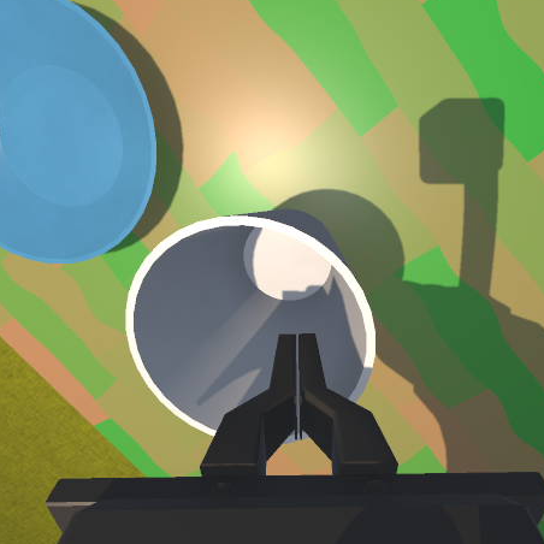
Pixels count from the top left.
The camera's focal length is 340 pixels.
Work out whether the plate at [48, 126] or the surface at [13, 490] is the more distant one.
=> The surface at [13, 490].
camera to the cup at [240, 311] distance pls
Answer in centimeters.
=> 19.7 cm.
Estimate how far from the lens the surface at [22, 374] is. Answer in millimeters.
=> 1345 mm.
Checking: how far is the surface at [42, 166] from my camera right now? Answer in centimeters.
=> 22.4 cm.
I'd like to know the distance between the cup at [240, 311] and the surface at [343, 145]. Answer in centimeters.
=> 11.2 cm.
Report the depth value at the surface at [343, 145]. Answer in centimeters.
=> 18.9 cm.
